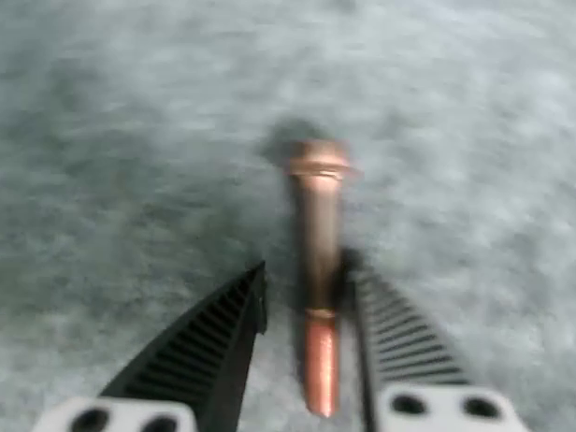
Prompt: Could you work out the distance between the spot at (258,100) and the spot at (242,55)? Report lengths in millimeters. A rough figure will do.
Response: 14 millimeters

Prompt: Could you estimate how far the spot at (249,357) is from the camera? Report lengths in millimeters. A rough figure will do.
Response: 111 millimeters

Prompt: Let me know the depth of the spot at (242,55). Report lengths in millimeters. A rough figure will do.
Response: 122 millimeters

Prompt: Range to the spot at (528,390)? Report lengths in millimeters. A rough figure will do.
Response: 125 millimeters

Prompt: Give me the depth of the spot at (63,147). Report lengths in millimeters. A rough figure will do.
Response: 117 millimeters

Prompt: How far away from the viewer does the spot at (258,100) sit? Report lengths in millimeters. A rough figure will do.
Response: 122 millimeters

